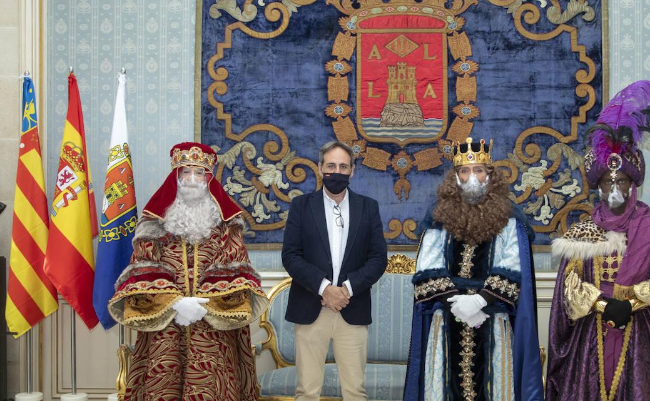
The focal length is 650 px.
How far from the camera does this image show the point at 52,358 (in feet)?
16.5

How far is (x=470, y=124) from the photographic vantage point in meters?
5.05

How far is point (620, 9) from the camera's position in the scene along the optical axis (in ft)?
16.8

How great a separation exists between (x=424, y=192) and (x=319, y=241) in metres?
1.54

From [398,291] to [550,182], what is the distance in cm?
147

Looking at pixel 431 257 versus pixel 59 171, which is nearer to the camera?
pixel 431 257

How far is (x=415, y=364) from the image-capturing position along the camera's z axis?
3.69 meters

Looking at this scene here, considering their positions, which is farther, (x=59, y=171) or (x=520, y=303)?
(x=59, y=171)

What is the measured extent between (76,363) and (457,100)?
358 cm

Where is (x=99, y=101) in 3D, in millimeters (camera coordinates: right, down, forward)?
(-1771, -775, 5135)

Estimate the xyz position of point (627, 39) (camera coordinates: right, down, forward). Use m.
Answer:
(2.36, -1.26, 5.10)

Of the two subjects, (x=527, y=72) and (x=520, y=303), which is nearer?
(x=520, y=303)

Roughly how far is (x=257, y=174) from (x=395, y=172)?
1.07m

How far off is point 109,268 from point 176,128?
1.27 m

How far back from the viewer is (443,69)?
507 cm

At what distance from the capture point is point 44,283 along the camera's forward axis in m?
4.65

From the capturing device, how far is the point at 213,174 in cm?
388

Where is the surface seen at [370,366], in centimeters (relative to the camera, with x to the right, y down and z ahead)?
(31, 113, 440)

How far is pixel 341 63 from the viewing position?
16.8 feet

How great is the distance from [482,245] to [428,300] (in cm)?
44

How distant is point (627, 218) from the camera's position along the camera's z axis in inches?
137
